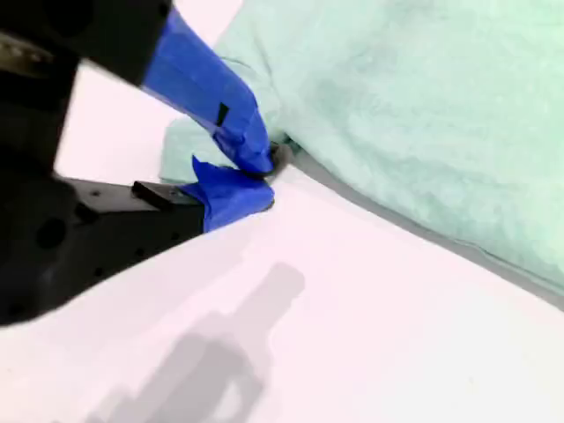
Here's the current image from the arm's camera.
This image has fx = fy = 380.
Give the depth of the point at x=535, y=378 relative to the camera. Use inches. 5.0
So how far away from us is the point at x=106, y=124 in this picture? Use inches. 11.2
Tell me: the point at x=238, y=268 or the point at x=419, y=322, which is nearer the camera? point at x=419, y=322
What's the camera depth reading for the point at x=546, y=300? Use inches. 5.5
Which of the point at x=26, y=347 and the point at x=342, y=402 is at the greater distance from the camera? point at x=26, y=347
